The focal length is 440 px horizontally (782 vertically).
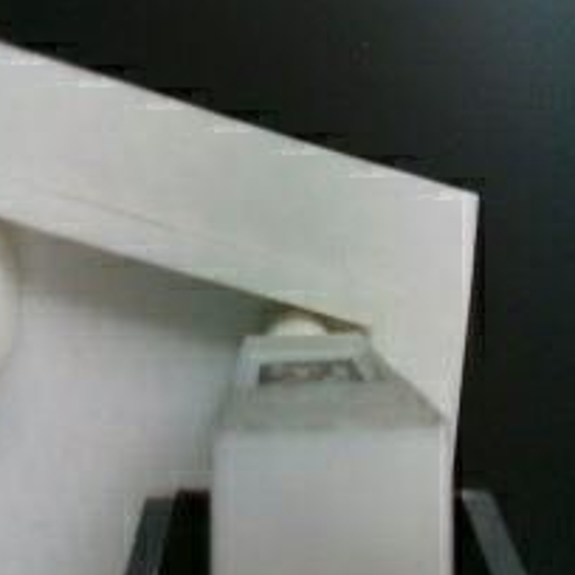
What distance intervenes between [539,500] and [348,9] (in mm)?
121

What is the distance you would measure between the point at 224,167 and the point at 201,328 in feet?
0.135

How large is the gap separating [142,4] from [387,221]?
9.3 cm

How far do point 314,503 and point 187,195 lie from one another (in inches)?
3.06

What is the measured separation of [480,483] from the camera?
163mm

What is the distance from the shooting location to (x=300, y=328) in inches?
5.35

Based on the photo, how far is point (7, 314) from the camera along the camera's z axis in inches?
5.94

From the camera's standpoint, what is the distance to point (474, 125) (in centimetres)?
15.8

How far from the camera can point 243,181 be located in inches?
5.04

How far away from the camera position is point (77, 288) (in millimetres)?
155

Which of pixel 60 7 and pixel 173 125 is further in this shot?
pixel 60 7

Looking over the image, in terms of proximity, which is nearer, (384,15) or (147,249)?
(147,249)

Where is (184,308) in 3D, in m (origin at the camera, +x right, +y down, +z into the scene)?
(-0.036, 0.004, 0.156)

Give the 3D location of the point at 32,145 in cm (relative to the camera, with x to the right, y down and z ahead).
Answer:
(-7.2, -2.3, 12.6)

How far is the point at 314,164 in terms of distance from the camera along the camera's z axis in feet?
0.421

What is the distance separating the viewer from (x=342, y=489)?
66 millimetres

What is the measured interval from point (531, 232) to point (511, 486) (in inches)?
2.05

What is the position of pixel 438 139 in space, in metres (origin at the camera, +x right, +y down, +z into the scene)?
(0.053, -0.029, 0.158)

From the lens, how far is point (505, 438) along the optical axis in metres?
0.162

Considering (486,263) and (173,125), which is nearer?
(173,125)

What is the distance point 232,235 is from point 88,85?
0.046 metres
